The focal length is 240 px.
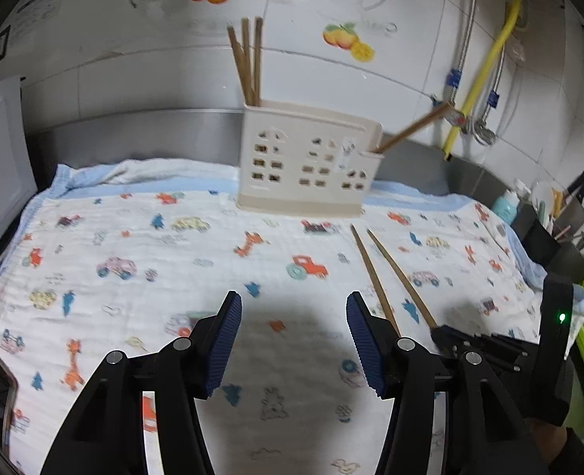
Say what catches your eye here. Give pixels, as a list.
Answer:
- dark holder (538, 242)

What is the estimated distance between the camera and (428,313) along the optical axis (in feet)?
0.793

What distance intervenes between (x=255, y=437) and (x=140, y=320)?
139mm

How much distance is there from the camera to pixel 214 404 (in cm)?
14.3

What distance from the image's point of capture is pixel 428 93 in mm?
379

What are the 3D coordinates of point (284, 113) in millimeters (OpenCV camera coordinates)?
(-9, -139, 245)

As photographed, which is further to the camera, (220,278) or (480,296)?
(480,296)

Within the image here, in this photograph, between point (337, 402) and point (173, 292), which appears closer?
point (337, 402)

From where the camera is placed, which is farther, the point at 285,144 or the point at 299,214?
the point at 299,214

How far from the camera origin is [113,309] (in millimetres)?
177

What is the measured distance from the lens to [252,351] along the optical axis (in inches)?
7.27

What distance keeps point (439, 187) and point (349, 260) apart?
41.1 centimetres

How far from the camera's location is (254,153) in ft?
0.922

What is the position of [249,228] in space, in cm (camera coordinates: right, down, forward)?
(-5.3, -1.2, 30.3)

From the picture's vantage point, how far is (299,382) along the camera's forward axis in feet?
0.560

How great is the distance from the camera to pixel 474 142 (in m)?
0.474

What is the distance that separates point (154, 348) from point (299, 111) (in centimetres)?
32.5

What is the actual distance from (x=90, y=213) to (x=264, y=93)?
1.087ft
